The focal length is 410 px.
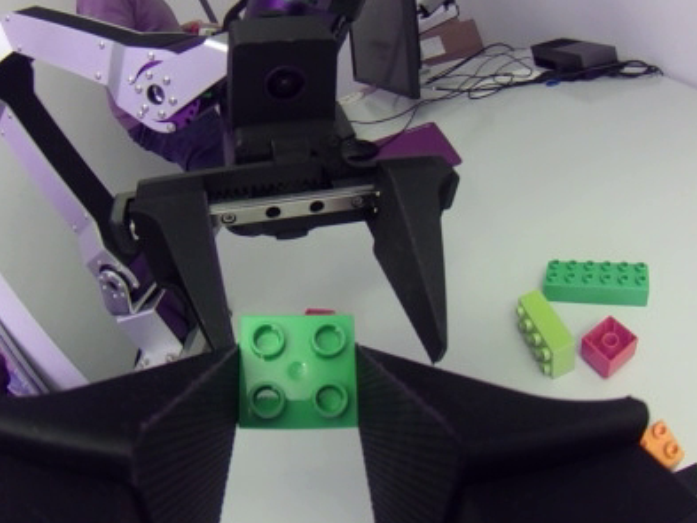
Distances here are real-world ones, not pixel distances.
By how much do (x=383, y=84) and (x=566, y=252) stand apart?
0.751 metres

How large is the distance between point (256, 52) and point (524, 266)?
0.317 meters

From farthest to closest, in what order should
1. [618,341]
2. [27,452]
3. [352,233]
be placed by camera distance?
[352,233], [618,341], [27,452]

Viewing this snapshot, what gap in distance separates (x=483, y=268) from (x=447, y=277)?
3.7 cm

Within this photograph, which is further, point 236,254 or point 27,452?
point 236,254

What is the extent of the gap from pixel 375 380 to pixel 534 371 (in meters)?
0.233

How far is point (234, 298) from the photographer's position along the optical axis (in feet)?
1.698

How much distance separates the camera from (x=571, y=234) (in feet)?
1.209

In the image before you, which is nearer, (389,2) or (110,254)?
(110,254)

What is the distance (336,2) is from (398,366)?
18.5 centimetres

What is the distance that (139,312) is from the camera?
364 millimetres

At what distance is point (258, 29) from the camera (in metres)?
0.139

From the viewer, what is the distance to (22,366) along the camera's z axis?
1.046 m

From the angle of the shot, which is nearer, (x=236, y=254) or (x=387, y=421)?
(x=387, y=421)

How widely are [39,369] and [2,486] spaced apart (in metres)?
1.568

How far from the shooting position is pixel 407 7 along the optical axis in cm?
68.6

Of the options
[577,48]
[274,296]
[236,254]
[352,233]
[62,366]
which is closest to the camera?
[274,296]

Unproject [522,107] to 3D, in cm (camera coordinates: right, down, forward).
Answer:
(34.4, -29.3, 69.3)

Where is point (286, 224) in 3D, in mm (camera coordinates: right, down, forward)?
(-29, -17, 187)

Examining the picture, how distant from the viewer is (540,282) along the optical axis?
0.338 m

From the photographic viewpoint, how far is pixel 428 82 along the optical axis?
1095 mm

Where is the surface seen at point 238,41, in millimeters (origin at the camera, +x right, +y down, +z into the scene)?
(-40, -83, 132)

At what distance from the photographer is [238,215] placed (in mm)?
172
